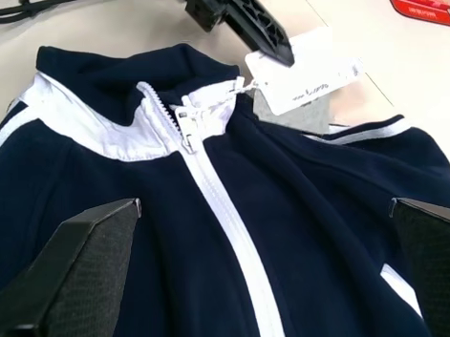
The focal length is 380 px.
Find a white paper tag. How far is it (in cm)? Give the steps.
Location: (318, 73)
Opposite edges: (293, 38), (319, 97)
Apparent size = sqrt((319 - 293)**2 + (97 - 38)**2) = 64 px
True size ~ 5.5 cm
Distance from the camera = focal length * true size / apparent size = 380 * 5.5 / 64 = 32.7 cm
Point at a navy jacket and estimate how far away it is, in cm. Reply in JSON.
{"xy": [258, 303], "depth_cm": 20.3}
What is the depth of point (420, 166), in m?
0.284
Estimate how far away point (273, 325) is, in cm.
20.3
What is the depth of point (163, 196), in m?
0.231
